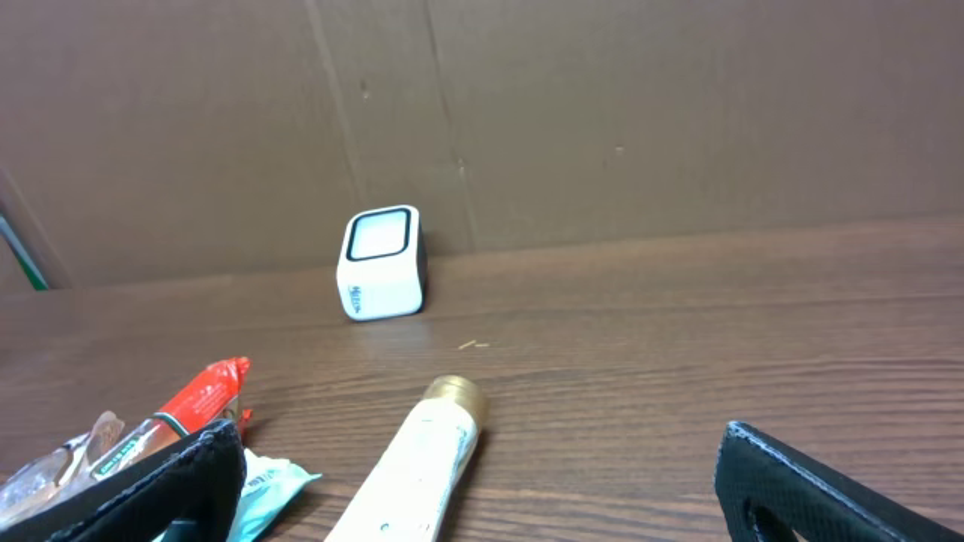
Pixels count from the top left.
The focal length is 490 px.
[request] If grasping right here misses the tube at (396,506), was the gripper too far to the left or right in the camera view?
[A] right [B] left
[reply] [A]
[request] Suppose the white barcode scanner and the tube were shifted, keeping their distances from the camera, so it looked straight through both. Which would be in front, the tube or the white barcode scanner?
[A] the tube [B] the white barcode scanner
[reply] [A]
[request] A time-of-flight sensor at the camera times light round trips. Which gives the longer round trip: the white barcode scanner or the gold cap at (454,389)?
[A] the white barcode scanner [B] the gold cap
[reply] [A]
